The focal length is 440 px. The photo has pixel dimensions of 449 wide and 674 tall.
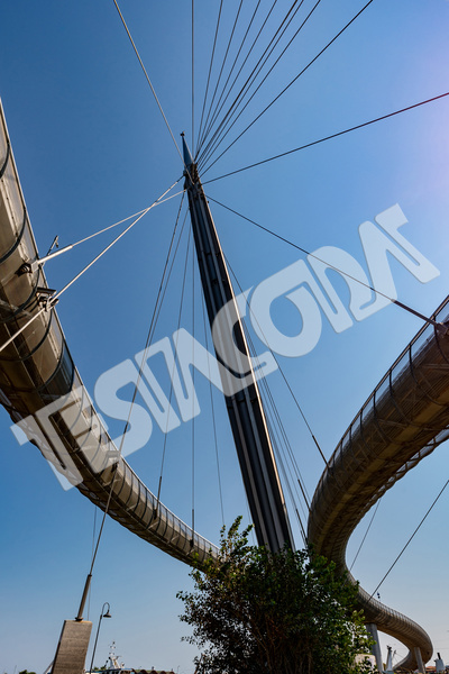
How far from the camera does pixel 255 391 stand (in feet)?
63.9

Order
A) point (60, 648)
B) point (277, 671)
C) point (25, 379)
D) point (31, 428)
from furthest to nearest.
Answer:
point (31, 428)
point (25, 379)
point (277, 671)
point (60, 648)

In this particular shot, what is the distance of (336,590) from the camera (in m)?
12.2

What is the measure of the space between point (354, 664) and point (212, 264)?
17.2 meters

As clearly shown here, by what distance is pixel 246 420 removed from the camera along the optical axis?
62.7ft

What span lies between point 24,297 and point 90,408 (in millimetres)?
6517

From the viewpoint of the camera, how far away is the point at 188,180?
25.8 metres

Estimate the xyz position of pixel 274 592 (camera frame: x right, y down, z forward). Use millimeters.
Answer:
(1335, 6823, 11664)

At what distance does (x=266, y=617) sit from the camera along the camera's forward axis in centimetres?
1105

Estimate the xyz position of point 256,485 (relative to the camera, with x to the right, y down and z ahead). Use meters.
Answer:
(1.33, 6.16, 18.09)

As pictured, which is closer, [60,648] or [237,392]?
[60,648]

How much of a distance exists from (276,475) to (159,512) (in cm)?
1157

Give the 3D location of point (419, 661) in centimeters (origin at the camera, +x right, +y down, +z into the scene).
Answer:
(2819, 4687, 6319)

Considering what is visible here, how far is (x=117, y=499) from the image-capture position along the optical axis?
22.0 metres

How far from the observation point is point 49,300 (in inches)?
413

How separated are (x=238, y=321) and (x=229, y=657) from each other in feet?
43.1

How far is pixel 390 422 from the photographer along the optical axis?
1731 centimetres

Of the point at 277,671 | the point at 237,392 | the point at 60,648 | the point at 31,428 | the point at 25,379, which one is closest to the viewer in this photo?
the point at 60,648

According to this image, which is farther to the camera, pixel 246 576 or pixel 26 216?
pixel 246 576

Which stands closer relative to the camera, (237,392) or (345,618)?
(345,618)

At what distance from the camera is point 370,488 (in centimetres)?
2250

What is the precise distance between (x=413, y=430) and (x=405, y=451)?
216 centimetres

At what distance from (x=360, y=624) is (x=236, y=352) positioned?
11.1 m
